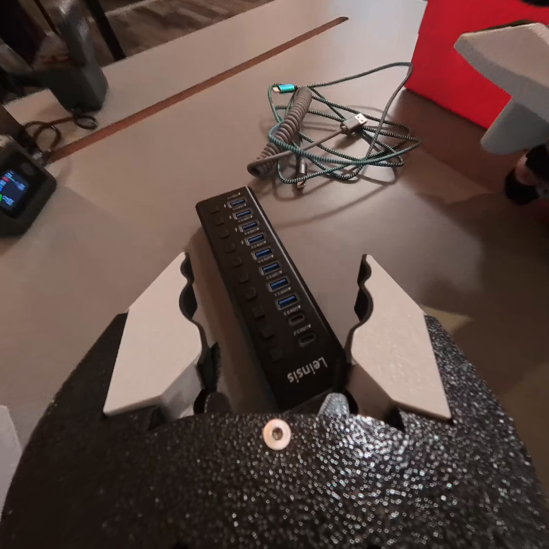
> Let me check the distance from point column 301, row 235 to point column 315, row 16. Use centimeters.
50.0 cm
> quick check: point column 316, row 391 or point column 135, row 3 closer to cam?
point column 316, row 391
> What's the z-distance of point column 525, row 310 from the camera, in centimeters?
16.3 cm
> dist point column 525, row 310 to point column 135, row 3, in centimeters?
425.1 cm
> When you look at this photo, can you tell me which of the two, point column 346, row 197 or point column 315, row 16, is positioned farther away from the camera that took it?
point column 315, row 16
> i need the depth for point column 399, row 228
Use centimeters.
20.0 cm
